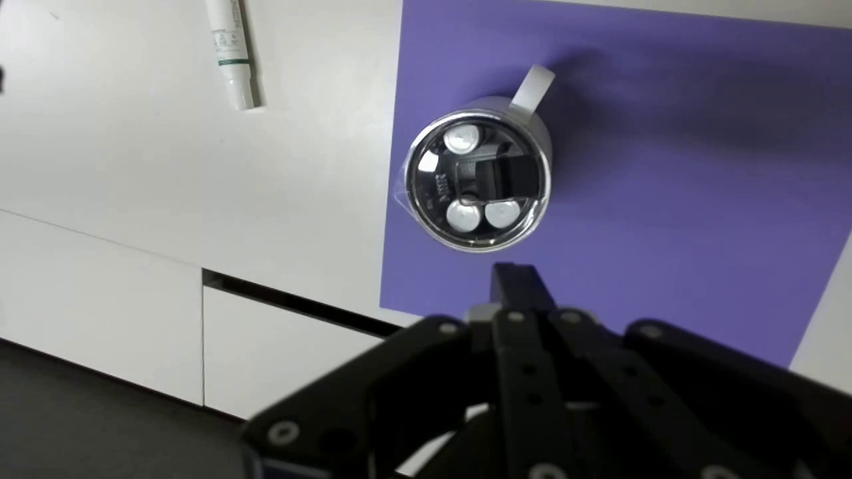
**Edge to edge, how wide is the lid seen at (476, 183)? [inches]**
Around 3.3 inches

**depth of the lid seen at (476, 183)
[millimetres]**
Around 285 millimetres

